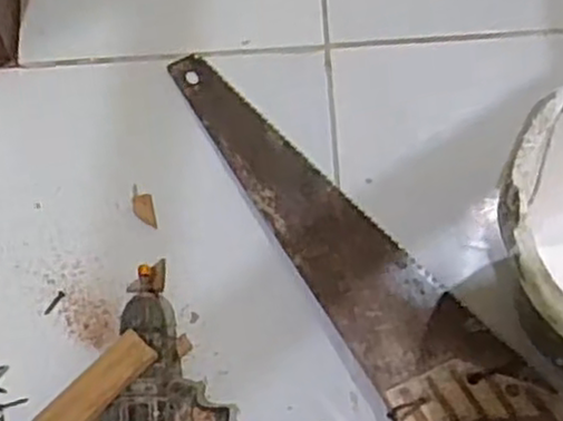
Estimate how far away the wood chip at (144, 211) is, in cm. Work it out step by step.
Edges: (146, 193), (153, 228)
Physical size ≈ 3.2 cm
Size in the image = √((153 − 146)² + (228 − 193)²) = 36 px
Focal length ≈ 780 px
Depth = focal length × physical size ÷ size in the image = 780 × 3.2 ÷ 36 = 69.3 cm
